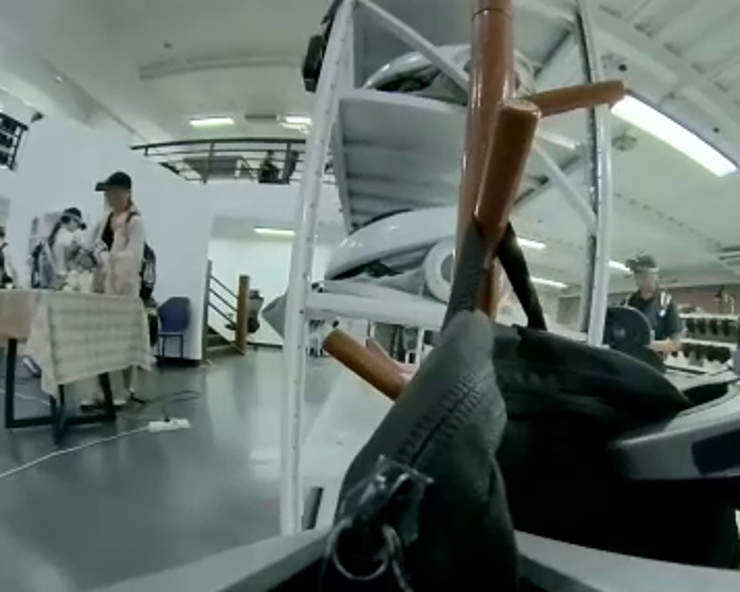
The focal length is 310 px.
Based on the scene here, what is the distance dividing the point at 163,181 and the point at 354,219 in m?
3.471

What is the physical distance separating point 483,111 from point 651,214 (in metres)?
4.670

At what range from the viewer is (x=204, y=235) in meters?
3.590

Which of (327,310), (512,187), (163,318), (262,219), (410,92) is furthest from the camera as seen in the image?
(262,219)

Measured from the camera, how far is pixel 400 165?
898 mm

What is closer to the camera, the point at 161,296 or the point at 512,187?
the point at 512,187

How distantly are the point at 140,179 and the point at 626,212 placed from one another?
6.007 metres

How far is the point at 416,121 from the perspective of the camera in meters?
0.668

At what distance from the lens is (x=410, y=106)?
2.016 ft

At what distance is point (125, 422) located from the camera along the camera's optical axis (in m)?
1.505

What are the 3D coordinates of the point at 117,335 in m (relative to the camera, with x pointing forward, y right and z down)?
(1.460, -1.365, 0.145)

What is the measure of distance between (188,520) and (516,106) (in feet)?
4.133

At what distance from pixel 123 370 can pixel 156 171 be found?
9.614 ft

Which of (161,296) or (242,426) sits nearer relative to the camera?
(242,426)

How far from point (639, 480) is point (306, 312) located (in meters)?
0.503

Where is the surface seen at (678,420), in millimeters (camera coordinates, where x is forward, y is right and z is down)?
(103, 151, 52)

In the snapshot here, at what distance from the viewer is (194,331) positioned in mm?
3336

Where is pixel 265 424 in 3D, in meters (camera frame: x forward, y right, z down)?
(1.881, -0.702, 0.815)

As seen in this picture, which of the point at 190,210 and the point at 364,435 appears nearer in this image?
the point at 364,435

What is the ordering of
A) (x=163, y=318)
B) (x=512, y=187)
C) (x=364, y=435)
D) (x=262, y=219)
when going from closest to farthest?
(x=512, y=187) < (x=364, y=435) < (x=163, y=318) < (x=262, y=219)

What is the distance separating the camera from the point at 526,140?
0.421ft

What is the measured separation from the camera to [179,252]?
345.3 centimetres

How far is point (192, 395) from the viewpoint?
226.3 centimetres
